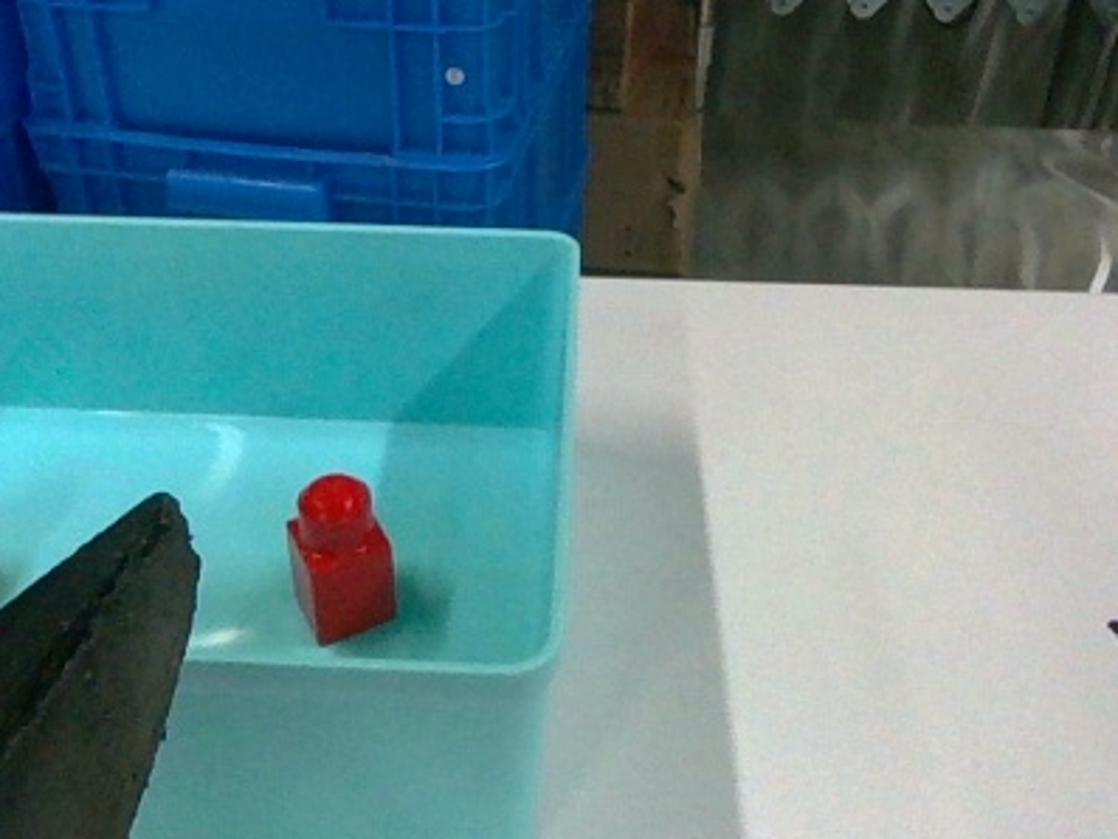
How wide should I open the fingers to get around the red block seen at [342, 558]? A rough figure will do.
3 centimetres
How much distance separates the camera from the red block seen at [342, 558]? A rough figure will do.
It's 39 centimetres away.
